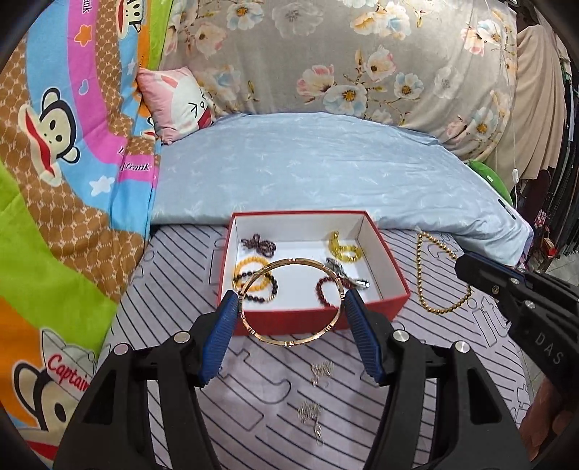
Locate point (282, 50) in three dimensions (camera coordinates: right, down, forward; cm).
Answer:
(-3.1, -83.1, 74.5)

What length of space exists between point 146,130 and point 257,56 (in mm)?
597

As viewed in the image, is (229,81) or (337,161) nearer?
(337,161)

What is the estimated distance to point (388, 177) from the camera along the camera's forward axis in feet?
1.846

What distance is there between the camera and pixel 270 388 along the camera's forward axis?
0.208 m

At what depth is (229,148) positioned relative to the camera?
2.144 feet

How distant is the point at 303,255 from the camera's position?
1.224ft

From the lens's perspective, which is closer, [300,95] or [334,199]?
[334,199]

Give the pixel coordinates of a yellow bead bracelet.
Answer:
(343, 247)

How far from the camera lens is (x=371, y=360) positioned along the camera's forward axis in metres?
0.071

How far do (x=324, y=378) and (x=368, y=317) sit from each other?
0.607 ft

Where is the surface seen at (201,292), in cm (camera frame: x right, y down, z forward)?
(-13.1, 8.5, 30.2)

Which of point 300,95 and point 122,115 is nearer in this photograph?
point 122,115

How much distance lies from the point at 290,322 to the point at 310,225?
0.185m

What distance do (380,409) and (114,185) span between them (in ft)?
1.980

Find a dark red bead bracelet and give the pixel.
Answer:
[324, 289]

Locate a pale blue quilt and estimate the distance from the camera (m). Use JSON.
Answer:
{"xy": [325, 170], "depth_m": 0.557}

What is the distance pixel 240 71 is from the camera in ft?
2.671

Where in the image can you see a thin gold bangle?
[289, 340]

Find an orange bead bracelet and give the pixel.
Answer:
(249, 269)

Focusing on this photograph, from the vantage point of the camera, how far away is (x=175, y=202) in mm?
414

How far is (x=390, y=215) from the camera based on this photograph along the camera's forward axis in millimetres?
418
